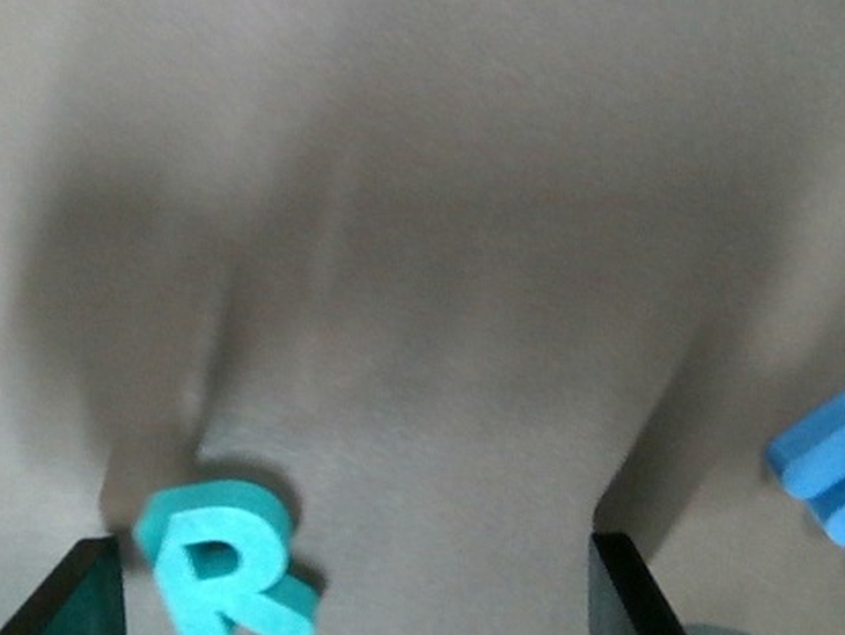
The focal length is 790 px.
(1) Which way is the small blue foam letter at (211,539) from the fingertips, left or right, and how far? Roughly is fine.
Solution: Left by 1in.
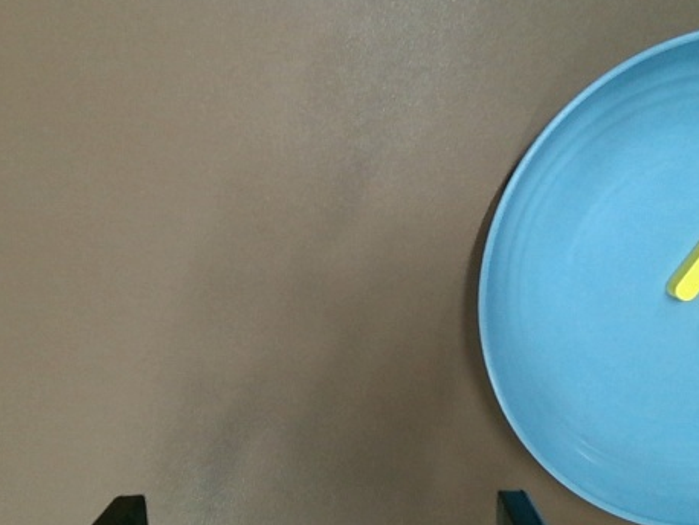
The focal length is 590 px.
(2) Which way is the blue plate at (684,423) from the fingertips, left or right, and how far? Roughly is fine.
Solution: Right by 6in.
